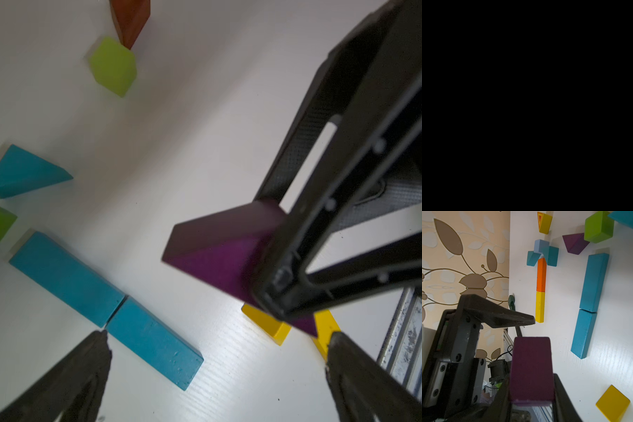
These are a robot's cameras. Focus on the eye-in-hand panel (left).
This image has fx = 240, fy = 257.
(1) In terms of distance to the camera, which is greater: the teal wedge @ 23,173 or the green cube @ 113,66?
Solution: The green cube
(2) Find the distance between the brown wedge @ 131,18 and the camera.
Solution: 0.228 meters
